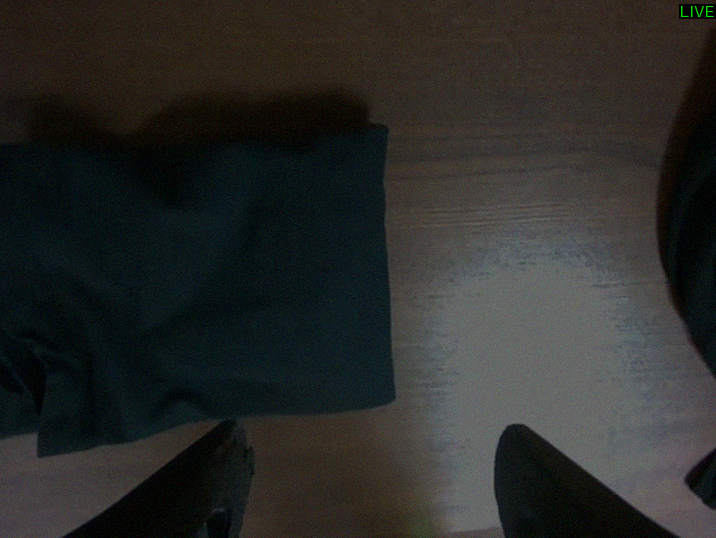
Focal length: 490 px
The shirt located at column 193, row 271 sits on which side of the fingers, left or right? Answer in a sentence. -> The answer is left.
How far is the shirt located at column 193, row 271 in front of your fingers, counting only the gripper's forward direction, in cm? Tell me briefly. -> Around 14.5 centimeters to go.
